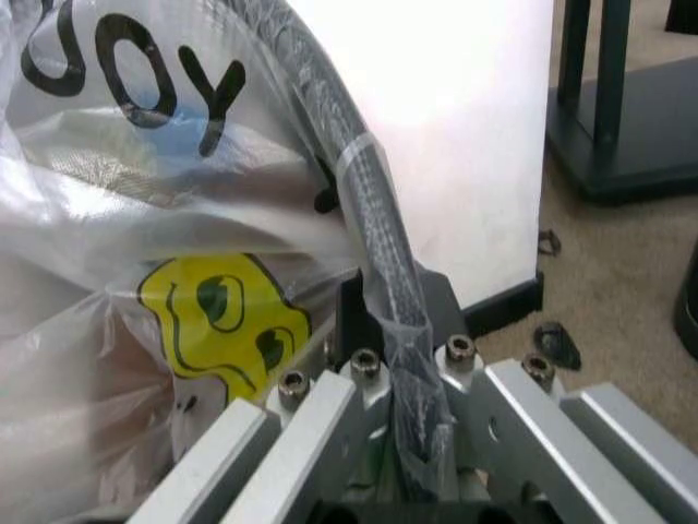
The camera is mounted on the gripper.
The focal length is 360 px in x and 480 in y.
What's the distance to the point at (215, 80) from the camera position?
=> 12.4 cm
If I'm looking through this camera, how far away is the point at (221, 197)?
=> 13.7 cm
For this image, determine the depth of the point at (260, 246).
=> 14.1 cm
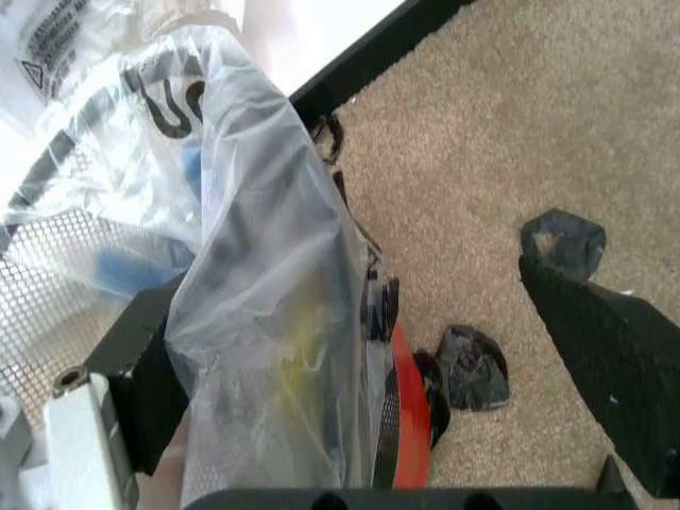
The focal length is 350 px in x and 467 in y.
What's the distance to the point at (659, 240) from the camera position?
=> 27.6 cm
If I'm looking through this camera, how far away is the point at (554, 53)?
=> 35.0 cm
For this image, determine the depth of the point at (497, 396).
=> 29.0 cm
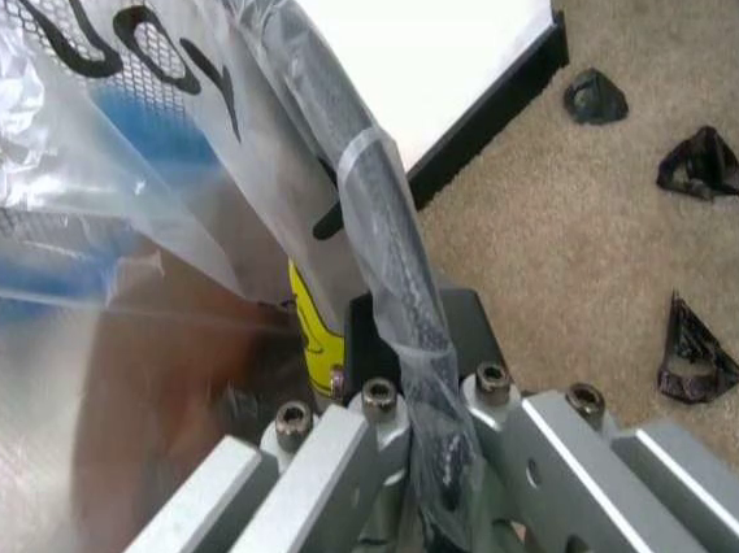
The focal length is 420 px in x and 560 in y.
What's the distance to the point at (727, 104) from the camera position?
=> 41.7 cm
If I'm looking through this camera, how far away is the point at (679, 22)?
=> 48.1 cm
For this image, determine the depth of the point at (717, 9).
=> 46.6 cm
